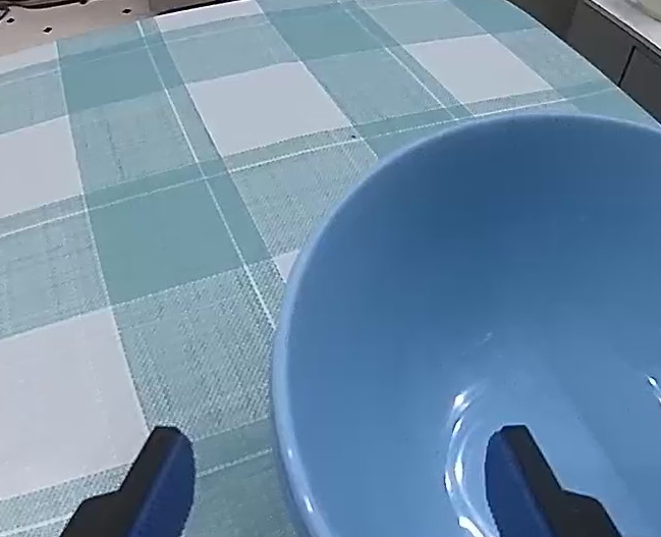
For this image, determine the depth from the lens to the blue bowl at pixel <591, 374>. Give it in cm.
20 centimetres
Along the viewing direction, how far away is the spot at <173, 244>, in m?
0.28 metres
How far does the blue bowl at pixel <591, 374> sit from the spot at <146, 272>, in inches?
7 inches
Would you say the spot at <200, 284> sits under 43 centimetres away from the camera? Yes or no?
yes
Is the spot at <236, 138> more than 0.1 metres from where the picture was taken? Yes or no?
yes
